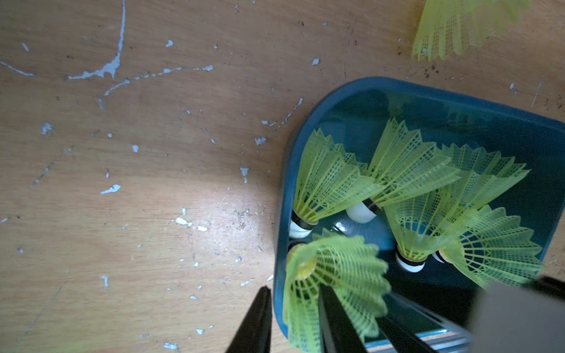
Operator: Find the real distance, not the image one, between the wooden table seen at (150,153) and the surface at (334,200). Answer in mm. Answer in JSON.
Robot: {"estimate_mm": 133}
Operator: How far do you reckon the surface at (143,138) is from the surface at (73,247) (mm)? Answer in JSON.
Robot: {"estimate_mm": 90}
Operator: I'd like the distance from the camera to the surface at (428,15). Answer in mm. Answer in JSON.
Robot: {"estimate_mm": 161}
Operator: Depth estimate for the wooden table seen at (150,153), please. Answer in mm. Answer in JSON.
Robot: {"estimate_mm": 148}
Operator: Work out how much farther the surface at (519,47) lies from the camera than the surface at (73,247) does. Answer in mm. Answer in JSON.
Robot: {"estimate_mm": 44}
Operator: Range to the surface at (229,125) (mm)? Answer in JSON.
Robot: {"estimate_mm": 155}
